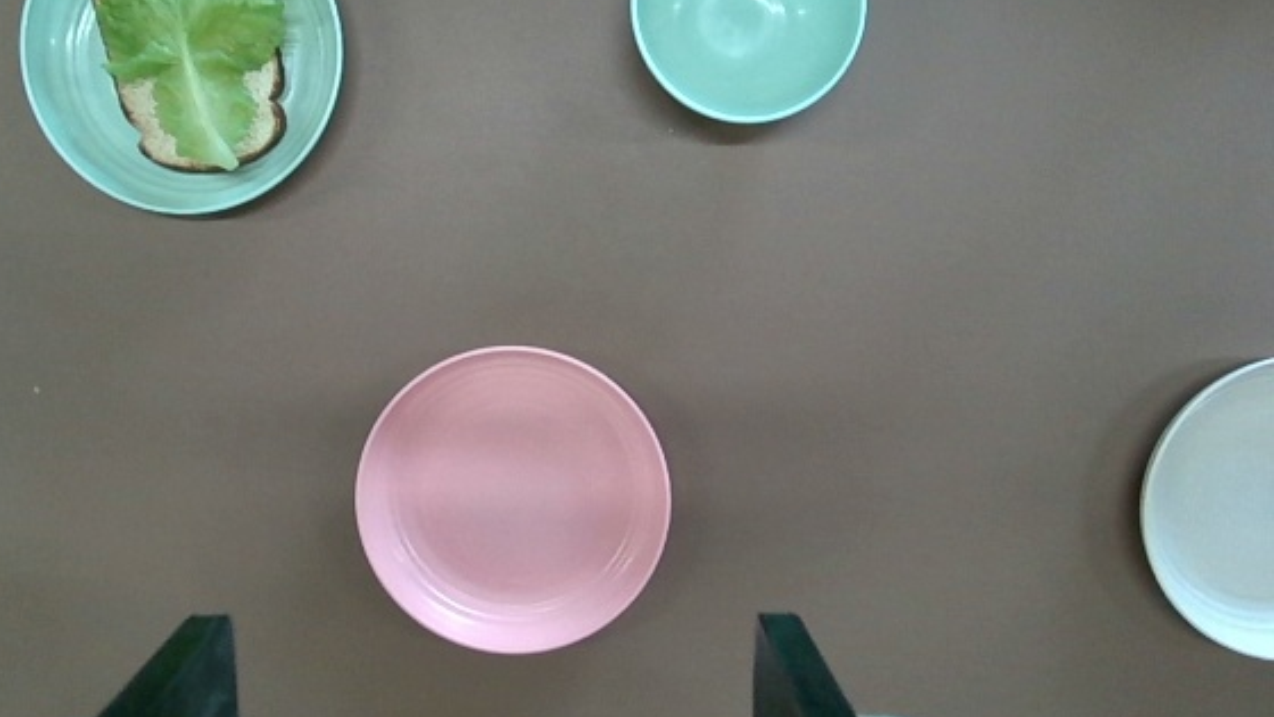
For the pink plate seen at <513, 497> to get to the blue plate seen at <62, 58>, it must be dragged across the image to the left.
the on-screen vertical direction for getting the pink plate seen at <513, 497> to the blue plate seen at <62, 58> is up
